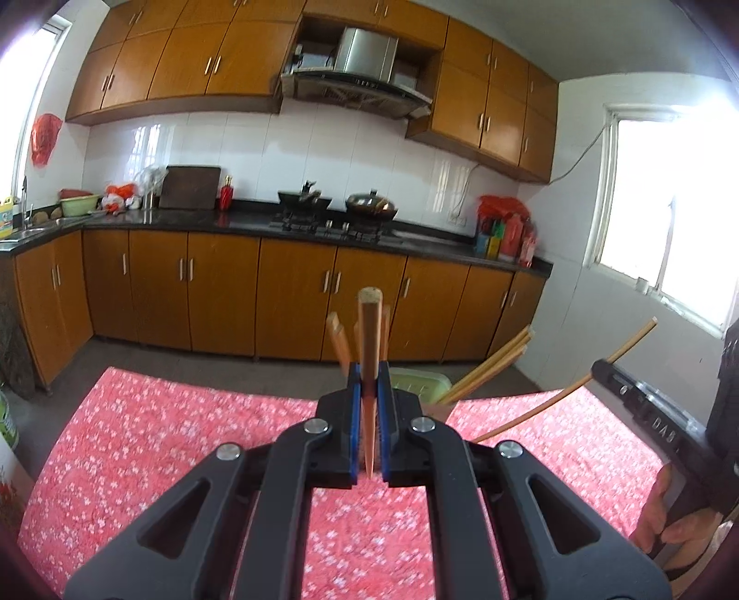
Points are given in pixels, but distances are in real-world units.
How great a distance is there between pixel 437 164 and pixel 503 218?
0.639 meters

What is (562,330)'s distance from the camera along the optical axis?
166.9 cm

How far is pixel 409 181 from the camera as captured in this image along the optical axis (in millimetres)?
1897

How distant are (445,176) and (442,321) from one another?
1.099 meters

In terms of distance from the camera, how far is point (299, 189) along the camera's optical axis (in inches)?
68.10

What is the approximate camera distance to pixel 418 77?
1.556 m

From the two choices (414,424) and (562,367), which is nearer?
(414,424)

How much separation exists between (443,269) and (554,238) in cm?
103.1

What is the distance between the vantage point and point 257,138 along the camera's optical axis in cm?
153.1

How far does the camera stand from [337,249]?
1.384 m

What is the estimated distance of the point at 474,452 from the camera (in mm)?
72

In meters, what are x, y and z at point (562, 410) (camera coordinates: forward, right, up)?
(0.564, 0.496, -0.278)

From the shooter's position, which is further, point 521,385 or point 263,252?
point 521,385

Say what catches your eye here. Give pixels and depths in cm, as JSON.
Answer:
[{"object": "red flowered cloth", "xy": [162, 429], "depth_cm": 31.2}, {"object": "pale utensil holder", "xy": [418, 381], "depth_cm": 36.9}, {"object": "stove", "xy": [336, 228], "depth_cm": 152.6}, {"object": "wooden chopstick", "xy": [370, 342], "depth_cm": 9.9}]

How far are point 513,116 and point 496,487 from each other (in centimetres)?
221.5

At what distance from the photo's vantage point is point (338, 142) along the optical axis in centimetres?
167.7

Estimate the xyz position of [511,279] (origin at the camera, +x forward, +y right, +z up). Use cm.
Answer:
(173.6, 96.4, 14.6)

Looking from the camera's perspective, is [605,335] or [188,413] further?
[605,335]
